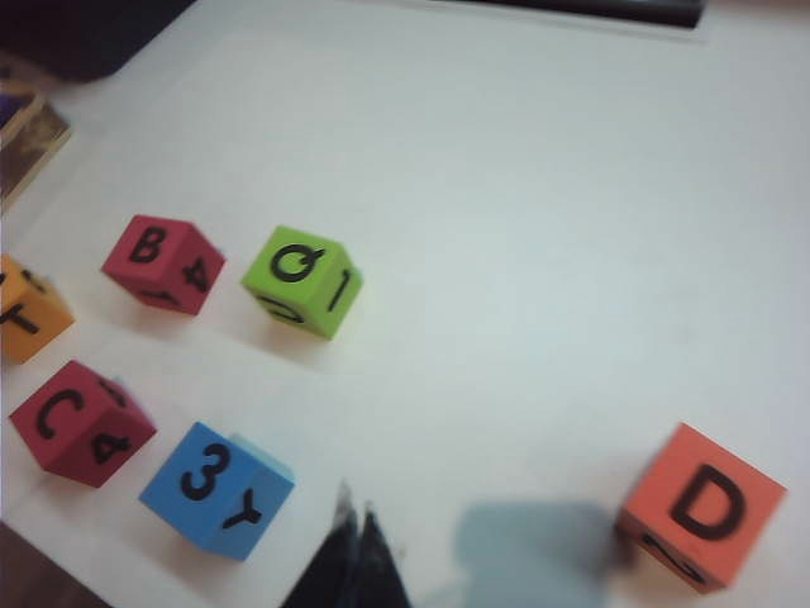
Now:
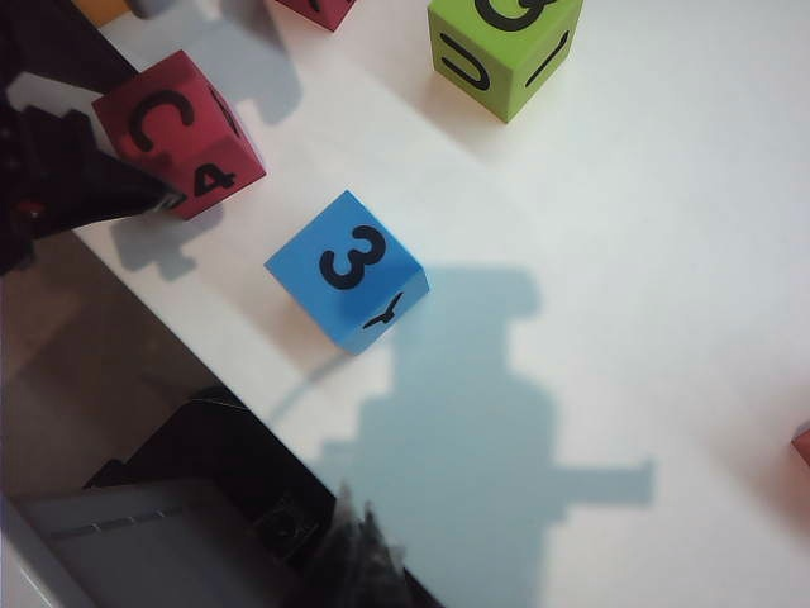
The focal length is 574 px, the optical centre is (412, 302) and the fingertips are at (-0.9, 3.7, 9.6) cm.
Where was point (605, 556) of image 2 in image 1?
out of view
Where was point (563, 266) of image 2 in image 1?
[392, 430]
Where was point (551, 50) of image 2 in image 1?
[337, 284]
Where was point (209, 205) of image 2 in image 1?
[115, 469]
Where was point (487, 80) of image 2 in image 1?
[299, 315]
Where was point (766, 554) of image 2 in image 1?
out of view
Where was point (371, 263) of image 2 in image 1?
[220, 471]
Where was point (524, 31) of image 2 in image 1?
[307, 278]
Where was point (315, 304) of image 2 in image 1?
[180, 519]
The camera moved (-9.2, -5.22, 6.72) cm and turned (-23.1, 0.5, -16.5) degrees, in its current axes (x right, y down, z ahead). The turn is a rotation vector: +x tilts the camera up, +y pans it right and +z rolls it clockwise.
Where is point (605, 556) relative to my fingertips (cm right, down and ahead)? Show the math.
Match in image 1: out of view, so can't triangulate
Estimated depth ≈ 26.9 cm
Right of the camera = (x - centre x) · depth / focal length = (605 - 412) · 26.9 / 574 = 9.0 cm
Down from the camera = (y - centre y) · depth / focal length = (556 - 302) · 26.9 / 574 = 11.9 cm
Offset = (right, down, depth) - fingertips = (9.0, 11.9, 26.9) - (-0.9, 3.7, 9.6) = (9.9, 8.2, 17.3) cm
Between the fingers? no
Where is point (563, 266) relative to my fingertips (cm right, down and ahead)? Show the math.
Match in image 1: (392, 430)
Lens distortion: small
With the camera's turn undone = (392, 430) rotated by (23.1, -0.5, 16.5) degrees = (385, 187)
Parallax in x = 385 - 563 = -178 px
Pixels from centre = 385 - 412 = -27 px
Depth = (focal length · move right - pixels from centre · move ahead) / parallax = (574 · (-9.2) - (-27) · 6.72) / (-178) = (-5280.8 - (-181.44)) / (-178) = -5099.36 / (-178) = 28.6 cm
Right of the camera = (x - centre x) · depth / focal length = (563 - 412) · 28.6 / 574 = 7.5 cm
Down from the camera = (y - centre y) · depth / focal length = (266 - 302) · 28.6 / 574 = -1.8 cm
Offset = (right, down, depth) - fingertips = (7.5, -1.8, 28.6) - (-0.9, 3.7, 9.6) = (8.4, -5.5, 19.0) cm
Between the fingers? no
